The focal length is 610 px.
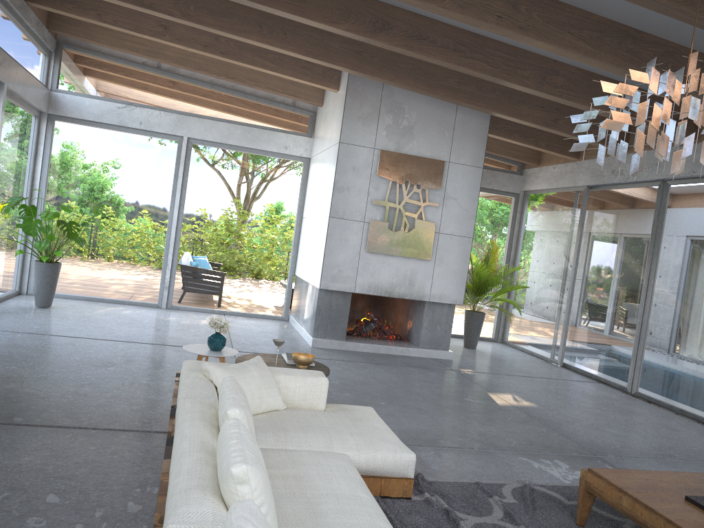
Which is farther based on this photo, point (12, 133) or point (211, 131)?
point (211, 131)

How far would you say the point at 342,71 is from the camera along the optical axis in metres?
8.25

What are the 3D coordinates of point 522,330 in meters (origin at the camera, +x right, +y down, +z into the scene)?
(2.89, 1.13, 10.35)

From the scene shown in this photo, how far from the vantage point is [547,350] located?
31.3 ft

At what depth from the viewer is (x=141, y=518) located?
2912mm

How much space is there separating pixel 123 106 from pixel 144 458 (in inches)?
272

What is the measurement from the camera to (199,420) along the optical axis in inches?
111

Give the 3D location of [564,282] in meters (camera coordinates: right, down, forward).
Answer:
(3.26, 0.28, 9.36)

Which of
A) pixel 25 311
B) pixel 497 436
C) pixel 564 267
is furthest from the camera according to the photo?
pixel 564 267

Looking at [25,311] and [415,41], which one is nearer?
[415,41]

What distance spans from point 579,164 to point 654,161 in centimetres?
159

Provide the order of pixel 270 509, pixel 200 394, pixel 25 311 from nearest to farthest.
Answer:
pixel 270 509 < pixel 200 394 < pixel 25 311

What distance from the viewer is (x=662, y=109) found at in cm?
270

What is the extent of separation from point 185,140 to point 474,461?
6935mm

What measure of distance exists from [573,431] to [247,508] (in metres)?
4.55

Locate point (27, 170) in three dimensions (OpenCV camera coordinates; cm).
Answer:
(-464, -134, 874)

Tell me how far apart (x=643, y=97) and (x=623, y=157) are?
184 inches

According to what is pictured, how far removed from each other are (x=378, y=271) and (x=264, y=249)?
8.25ft

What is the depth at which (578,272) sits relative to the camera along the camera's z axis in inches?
361

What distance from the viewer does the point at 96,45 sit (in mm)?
9057

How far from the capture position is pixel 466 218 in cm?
835

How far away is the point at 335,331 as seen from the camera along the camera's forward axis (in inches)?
321
